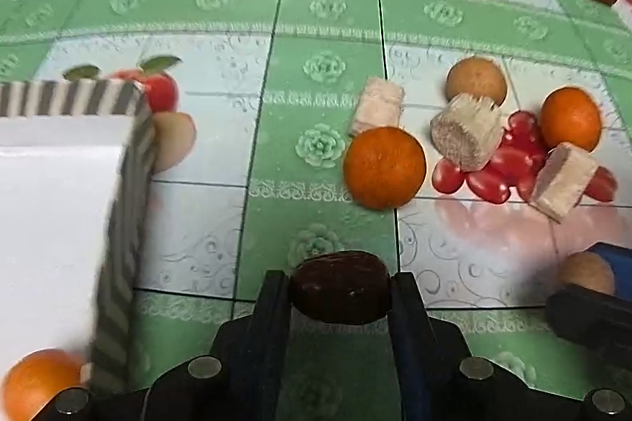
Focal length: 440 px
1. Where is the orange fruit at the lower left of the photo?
In the striped box
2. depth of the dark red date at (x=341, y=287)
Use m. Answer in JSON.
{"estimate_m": 0.112}
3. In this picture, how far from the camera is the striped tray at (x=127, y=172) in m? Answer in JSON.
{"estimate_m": 0.135}
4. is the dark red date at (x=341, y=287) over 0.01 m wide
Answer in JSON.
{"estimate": true}
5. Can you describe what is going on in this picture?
A black gripper holds a dark, shiny, oval item above a patterned tablecloth, with small round and chunky items and a box nearby.
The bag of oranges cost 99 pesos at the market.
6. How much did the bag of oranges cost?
The bag of oranges cost 99 pesos.
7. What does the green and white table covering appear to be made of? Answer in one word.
Plastic
